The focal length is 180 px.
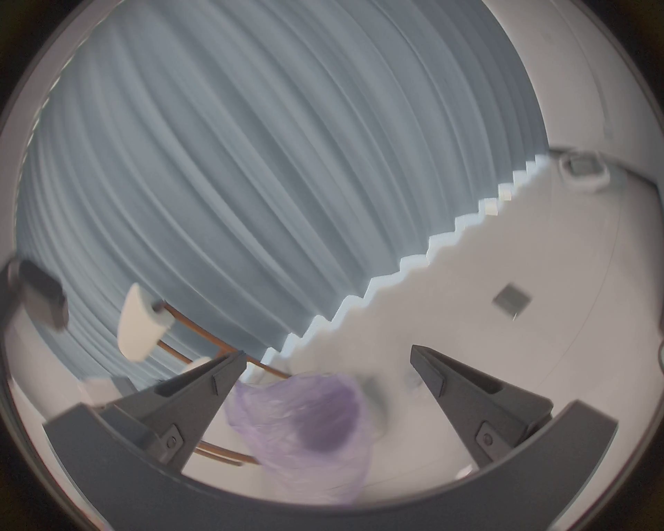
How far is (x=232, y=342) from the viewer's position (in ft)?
3.01

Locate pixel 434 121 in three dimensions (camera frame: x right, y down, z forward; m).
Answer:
(0.425, -0.595, 0.548)

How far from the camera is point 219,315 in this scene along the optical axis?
2.721ft

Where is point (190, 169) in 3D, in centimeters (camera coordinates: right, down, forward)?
(-50.1, -34.2, 48.8)

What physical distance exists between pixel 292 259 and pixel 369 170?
1.607 feet

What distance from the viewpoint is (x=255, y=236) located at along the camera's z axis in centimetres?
65.4

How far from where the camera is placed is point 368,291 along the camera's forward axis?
965 mm

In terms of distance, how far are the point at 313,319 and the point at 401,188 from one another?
836 millimetres

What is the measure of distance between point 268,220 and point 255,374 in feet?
3.25

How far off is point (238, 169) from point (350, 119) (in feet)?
1.50

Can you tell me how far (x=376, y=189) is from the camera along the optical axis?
0.69 metres

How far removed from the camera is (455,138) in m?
0.58

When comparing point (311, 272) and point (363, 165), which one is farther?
point (311, 272)

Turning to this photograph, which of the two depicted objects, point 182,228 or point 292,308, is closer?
point 182,228

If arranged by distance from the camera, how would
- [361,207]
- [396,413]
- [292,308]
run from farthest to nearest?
1. [292,308]
2. [361,207]
3. [396,413]

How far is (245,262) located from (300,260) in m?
0.25

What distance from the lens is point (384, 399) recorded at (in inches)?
21.83

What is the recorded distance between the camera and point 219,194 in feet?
1.80

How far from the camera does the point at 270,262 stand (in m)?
0.74

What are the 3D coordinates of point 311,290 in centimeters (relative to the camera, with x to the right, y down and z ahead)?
(-10.0, 11.9, 87.2)

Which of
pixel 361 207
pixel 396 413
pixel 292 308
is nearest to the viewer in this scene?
pixel 396 413

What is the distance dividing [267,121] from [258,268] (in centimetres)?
60.4

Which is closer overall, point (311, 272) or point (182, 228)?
point (182, 228)
